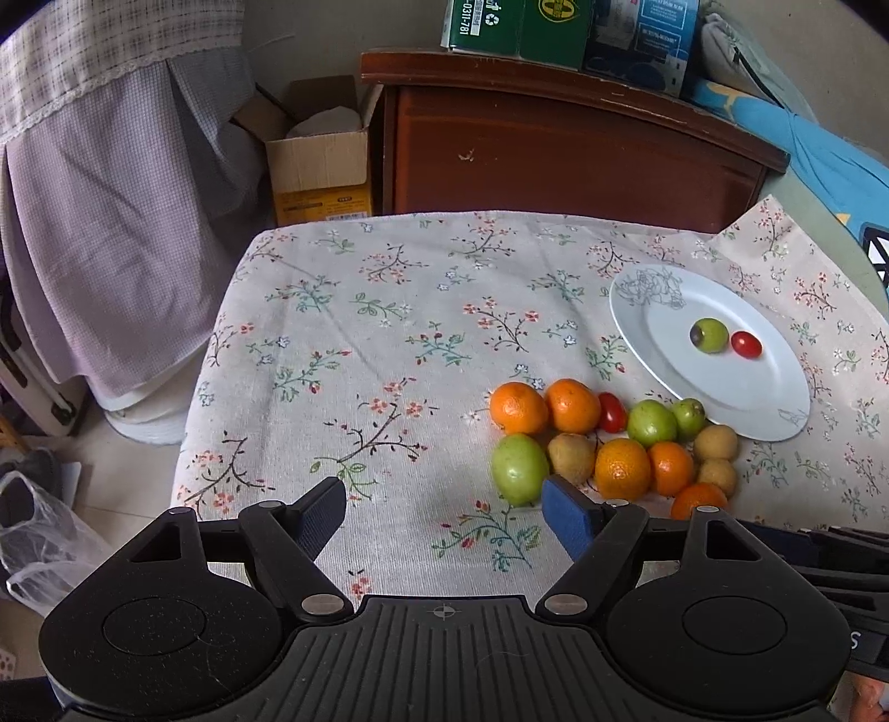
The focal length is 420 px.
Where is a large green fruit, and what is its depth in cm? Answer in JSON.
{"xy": [520, 467], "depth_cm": 19.2}
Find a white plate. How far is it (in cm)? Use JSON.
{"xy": [760, 397], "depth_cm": 26.1}
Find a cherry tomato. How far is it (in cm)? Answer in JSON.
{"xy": [745, 344], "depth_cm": 28.2}
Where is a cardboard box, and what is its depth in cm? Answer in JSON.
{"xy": [319, 176], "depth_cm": 44.2}
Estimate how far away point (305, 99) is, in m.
0.58
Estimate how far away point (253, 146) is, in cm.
40.2
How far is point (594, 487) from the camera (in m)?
0.20
